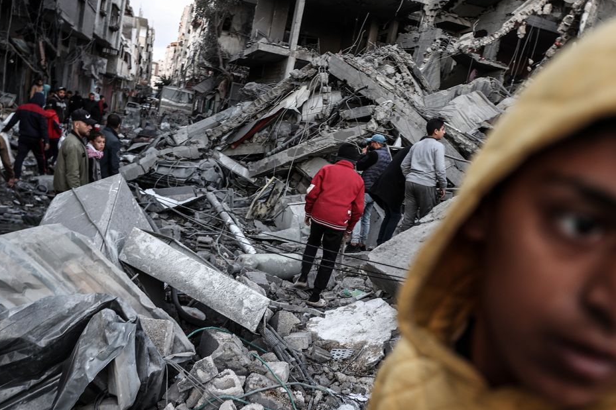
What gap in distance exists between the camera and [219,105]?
27.6 m

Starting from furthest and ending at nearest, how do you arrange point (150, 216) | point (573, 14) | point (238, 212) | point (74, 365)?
1. point (573, 14)
2. point (238, 212)
3. point (150, 216)
4. point (74, 365)

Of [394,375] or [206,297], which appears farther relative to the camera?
[206,297]

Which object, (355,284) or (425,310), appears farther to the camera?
(355,284)

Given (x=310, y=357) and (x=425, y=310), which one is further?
(x=310, y=357)

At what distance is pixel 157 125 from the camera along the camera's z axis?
23.7 meters

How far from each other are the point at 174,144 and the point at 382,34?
13.7 m

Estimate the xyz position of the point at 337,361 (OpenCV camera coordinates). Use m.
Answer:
(0.27, 1.48, 4.19)

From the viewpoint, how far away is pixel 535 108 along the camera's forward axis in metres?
0.59

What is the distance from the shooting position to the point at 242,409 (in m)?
3.10

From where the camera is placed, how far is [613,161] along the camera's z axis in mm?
525

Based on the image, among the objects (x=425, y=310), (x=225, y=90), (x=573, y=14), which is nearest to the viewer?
(x=425, y=310)

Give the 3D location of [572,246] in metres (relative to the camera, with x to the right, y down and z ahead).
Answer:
(0.32, 0.05, 0.54)

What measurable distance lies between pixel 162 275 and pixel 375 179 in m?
4.30

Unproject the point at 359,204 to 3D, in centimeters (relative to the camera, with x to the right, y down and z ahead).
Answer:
(63, -1, 550)

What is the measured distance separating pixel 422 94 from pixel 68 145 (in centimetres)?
947

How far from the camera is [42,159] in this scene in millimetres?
8784

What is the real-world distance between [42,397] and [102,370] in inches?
13.0

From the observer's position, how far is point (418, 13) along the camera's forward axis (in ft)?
67.3

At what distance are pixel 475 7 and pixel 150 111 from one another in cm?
2152

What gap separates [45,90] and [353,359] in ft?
44.6

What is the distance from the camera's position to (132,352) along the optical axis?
2765 mm

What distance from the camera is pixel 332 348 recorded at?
174 inches
